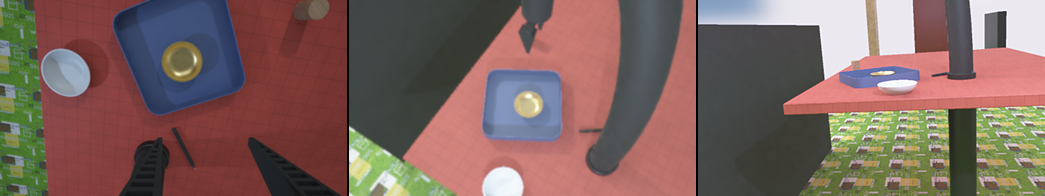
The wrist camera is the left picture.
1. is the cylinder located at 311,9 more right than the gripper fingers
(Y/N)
Y
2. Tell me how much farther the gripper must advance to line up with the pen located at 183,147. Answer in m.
Around 0.297 m forward.
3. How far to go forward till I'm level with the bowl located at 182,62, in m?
0.305 m along the approach axis.
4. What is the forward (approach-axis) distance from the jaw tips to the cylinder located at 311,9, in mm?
The cylinder located at 311,9 is 249 mm ahead.
